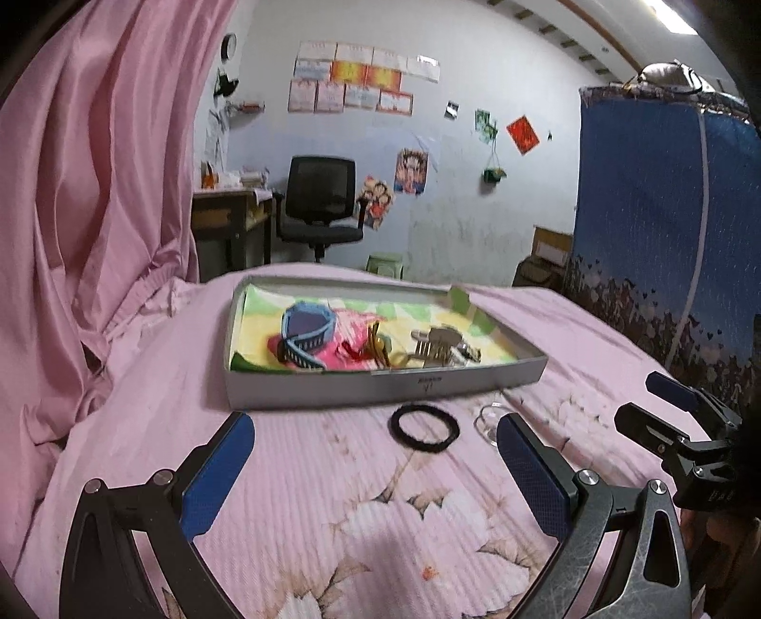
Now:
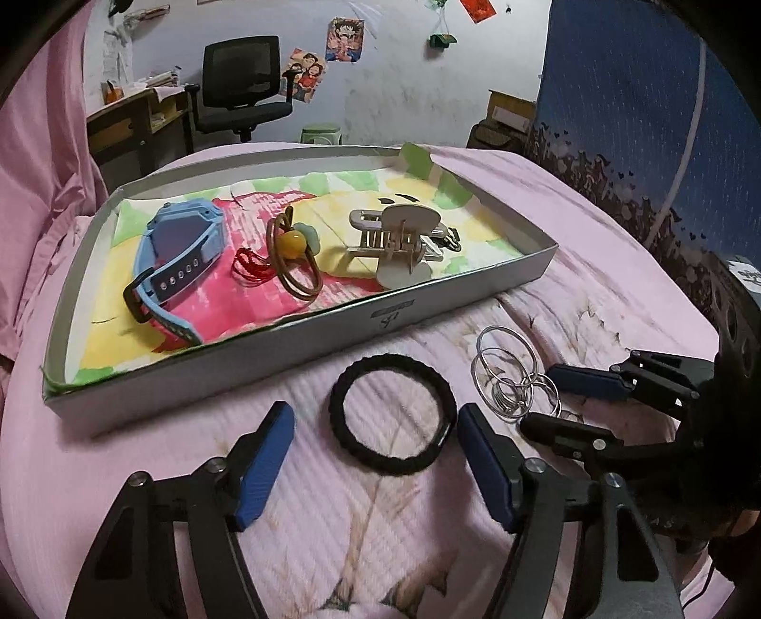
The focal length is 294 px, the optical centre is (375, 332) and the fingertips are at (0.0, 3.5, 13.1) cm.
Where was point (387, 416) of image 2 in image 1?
[420, 429]
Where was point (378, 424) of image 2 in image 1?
[416, 430]
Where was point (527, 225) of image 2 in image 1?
[530, 346]
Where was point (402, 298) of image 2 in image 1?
[436, 374]
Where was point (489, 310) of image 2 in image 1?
[492, 396]
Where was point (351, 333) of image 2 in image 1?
[405, 391]
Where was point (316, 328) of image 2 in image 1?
[388, 382]
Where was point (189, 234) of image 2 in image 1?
[315, 323]
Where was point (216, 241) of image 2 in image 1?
[331, 333]
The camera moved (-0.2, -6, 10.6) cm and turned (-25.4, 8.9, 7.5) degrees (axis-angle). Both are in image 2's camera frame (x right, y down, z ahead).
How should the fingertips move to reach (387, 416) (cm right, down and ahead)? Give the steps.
Same point in image 1: (420, 429)
Lens distortion: small
With the camera's turn undone = (420, 429) rotated by (25.4, -8.9, -7.5) degrees = (376, 292)
Shift in y = 292 - 416 = -124 px
Pixels from centre = 292 - 332 = -40 px
Depth = (focal length · move down - pixels from centre · move ahead) / shift = (294 · (-6) - (-40) · 10.6) / (-124) = (-1764 - (-424)) / (-124) = -1340 / (-124) = 10.8 cm
Right of the camera = (x - centre x) · depth / focal length = (387 - 375) · 10.8 / 294 = 0.4 cm
Down from the camera = (y - centre y) · depth / focal length = (416 - 332) · 10.8 / 294 = 3.1 cm
From the fingertips = (right, down, depth) - fingertips = (0.4, 3.1, 10.8) - (0.0, 3.5, 13.1) = (0.4, -0.4, -2.3) cm
Between the fingers? yes
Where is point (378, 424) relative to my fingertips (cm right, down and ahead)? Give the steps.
Same point in image 1: (416, 430)
Lens distortion: small
With the camera's turn undone = (416, 430) rotated by (25.4, -8.9, -7.5) degrees = (372, 293)
Shift in y = 293 - 424 = -131 px
Pixels from centre = 293 - 332 = -39 px
Depth = (focal length · move down - pixels from centre · move ahead) / shift = (294 · (-6) - (-39) · 10.6) / (-131) = (-1764 - (-413.4)) / (-131) = -1350.6 / (-131) = 10.3 cm
Right of the camera = (x - centre x) · depth / focal length = (378 - 375) · 10.3 / 294 = 0.1 cm
Down from the camera = (y - centre y) · depth / focal length = (424 - 332) · 10.3 / 294 = 3.2 cm
From the fingertips = (right, down, depth) - fingertips = (0.1, 3.2, 10.3) - (0.0, 3.5, 13.1) = (0.1, -0.3, -2.8) cm
Between the fingers? maybe
